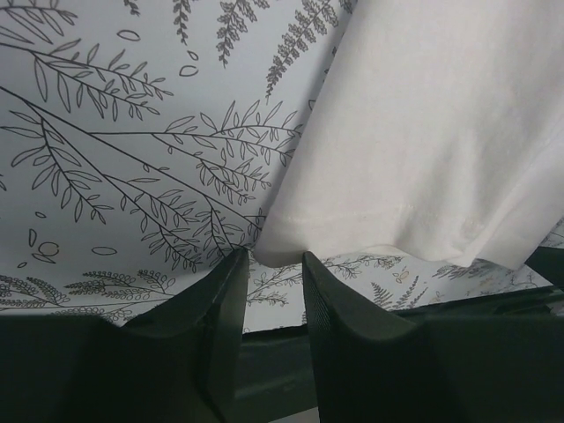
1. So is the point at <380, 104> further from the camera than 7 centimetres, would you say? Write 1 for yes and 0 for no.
1
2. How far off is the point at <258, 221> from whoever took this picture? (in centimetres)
14.3
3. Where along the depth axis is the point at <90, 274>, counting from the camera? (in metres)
0.124
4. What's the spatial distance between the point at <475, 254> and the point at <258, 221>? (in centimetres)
14.5
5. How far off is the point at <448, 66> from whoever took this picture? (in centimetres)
13.2
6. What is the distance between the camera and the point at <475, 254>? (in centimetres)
20.7
